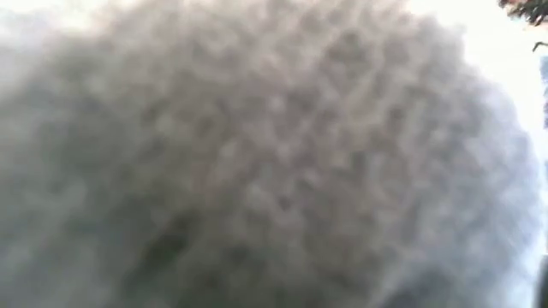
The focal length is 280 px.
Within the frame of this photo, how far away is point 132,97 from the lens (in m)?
0.03

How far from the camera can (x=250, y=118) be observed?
26 millimetres

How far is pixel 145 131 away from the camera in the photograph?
0.02 m

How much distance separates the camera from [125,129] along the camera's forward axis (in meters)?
0.02
